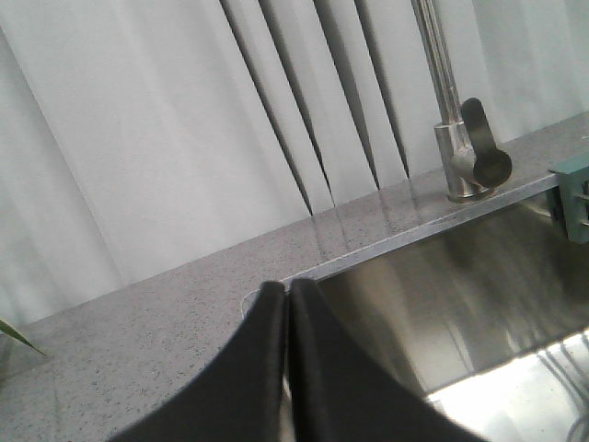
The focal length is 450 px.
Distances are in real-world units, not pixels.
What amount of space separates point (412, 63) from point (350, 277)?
32.9cm

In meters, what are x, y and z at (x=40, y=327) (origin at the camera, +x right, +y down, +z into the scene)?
(-0.332, 0.176, 0.626)

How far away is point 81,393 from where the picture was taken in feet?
1.385

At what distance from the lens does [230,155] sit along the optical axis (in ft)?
2.138

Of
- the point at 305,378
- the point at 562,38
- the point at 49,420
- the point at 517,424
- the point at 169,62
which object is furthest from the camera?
the point at 562,38

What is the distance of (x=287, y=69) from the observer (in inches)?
25.13

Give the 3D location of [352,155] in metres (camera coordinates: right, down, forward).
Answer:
(0.100, -0.064, 0.671)

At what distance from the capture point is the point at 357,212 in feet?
2.041

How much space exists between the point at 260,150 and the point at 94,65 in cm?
24.3

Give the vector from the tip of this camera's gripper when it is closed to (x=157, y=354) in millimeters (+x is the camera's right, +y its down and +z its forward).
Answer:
(-122, 120, 319)

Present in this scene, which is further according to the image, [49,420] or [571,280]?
[571,280]

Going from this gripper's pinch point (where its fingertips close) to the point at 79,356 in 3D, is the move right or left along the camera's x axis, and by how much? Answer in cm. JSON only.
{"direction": "left", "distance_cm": 22.2}

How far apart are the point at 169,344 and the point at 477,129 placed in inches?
14.89

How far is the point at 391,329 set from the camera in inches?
20.70

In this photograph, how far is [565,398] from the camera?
479 millimetres

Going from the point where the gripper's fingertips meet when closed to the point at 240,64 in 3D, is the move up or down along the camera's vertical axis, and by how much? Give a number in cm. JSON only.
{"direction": "up", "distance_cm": 21.2}

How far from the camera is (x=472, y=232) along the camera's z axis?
52.0cm

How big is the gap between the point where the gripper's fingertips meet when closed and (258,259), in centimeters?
46.6

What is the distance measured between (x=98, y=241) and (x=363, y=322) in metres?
0.384

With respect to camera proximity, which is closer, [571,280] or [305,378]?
[305,378]

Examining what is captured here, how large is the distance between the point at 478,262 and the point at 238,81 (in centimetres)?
38.3

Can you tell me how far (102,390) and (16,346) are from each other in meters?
0.249

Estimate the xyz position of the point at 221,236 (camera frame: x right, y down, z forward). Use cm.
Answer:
(-9.3, 5.5, 67.3)

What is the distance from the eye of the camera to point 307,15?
0.611 m

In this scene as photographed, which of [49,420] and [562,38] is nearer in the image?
[49,420]

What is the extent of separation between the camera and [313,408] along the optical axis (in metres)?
0.064

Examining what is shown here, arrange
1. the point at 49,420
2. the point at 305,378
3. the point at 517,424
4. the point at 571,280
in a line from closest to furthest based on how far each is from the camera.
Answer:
the point at 305,378, the point at 49,420, the point at 517,424, the point at 571,280
